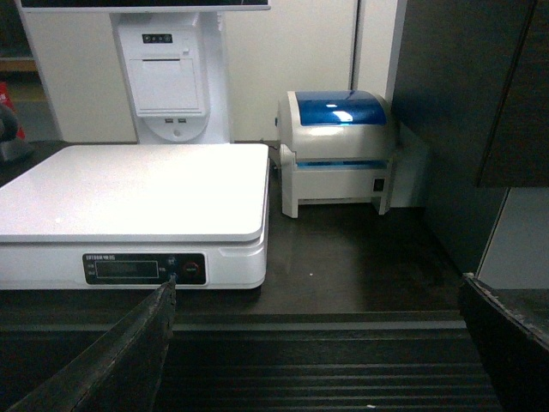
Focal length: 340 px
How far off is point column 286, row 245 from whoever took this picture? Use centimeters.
It's 49.0 cm away.

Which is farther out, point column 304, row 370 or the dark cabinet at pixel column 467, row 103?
Farther: point column 304, row 370

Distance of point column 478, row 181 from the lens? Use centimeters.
Estimated at 27.8 cm.

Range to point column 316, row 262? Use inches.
It's 18.0 in away.

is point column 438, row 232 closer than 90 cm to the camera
yes

